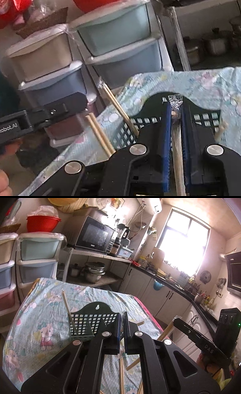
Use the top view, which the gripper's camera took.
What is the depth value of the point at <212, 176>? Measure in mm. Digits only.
70
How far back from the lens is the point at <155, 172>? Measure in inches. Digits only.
3.0
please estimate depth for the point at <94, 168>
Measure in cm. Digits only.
8.5
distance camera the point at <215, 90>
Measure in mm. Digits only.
529
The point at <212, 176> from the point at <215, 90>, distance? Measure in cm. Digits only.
51.4
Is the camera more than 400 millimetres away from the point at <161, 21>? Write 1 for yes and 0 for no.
1
